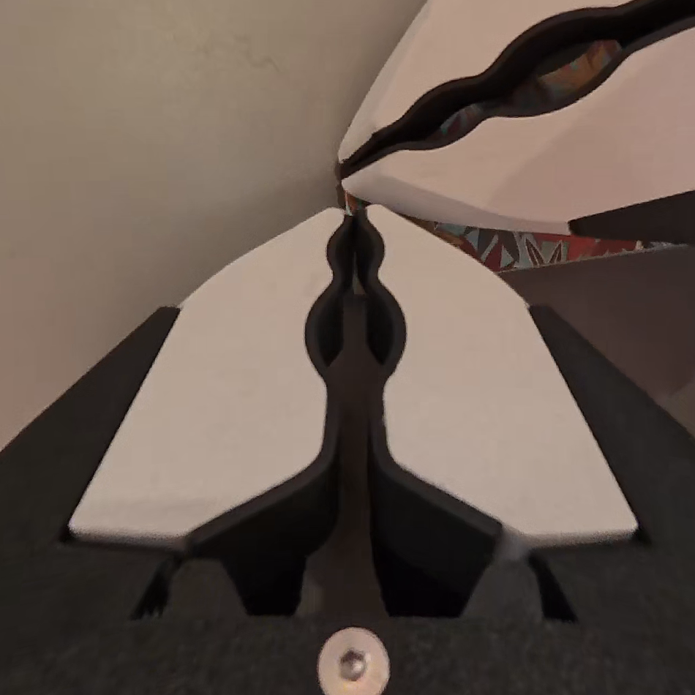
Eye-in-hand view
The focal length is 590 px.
**How far is the surface at [264, 233] from me, looking through this camera?**
~141 mm.

**Compute the norm of the vector from the surface at [293, 330] to the surface at [206, 512].**
~31 mm.

**How far is the surface at [206, 512] from me, looking through this camera?**
~69 mm.

**Is the surface at [293, 330] less than 56 mm away from where the picture was taken? True or false?**
False.

**What's the camera's distance to the surface at [31, 320]?**
~130 mm.

**Tell me the distance between the surface at [14, 660] and the surface at [609, 606].**
~55 mm.

**Check if the surface at [609, 606] is closer to camera than the surface at [607, 91]. True or false?**
True.

**Now find how far the surface at [31, 320] is from the surface at [607, 91].**
~125 mm.

